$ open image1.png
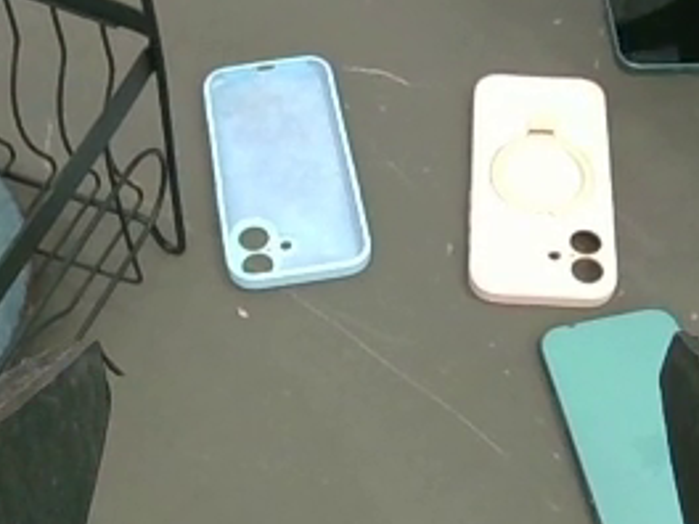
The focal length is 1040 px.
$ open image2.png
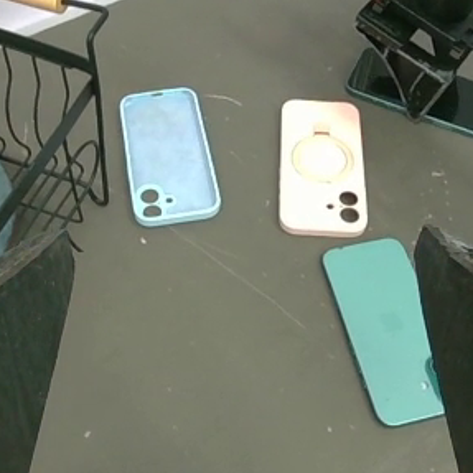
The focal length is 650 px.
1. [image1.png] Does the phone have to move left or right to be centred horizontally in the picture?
Left.
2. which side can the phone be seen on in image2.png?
Right.
